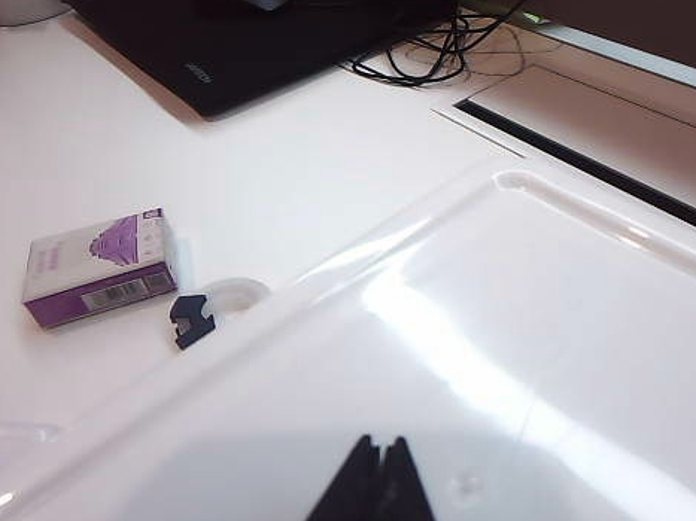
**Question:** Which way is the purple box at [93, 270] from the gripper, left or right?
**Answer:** Left

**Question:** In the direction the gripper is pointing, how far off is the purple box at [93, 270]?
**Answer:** About 228 mm

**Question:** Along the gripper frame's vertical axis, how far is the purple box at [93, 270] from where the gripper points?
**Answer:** Down: 142 mm

